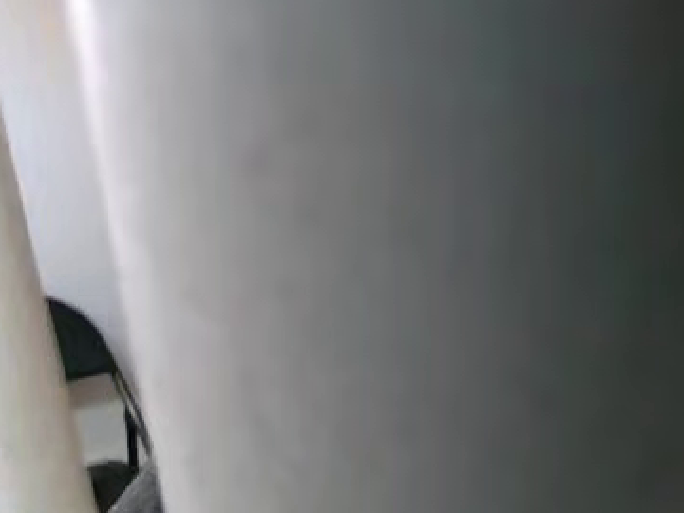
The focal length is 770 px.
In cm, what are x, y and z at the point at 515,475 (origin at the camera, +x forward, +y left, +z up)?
(5.1, -1.2, -1.5)

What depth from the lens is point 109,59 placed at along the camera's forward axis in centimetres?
5.3

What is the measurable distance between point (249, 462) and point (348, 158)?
0.080ft

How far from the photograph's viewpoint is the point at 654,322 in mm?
46

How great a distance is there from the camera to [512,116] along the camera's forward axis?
43mm

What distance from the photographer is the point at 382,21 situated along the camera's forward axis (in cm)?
4.3

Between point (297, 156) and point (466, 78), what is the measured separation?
1.1cm

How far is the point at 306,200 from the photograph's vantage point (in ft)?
0.157

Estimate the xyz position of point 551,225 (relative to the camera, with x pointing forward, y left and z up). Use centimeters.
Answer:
(4.5, -1.2, 0.2)

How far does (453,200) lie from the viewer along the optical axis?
0.046m

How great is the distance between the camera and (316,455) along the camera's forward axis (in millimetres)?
54

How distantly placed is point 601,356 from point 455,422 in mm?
10

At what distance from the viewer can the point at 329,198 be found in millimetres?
47

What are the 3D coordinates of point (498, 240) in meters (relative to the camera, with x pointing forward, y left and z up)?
(0.046, -0.009, 0.001)

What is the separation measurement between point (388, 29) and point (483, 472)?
0.095 ft

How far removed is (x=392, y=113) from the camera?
45mm

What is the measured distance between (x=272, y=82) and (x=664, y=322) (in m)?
0.028
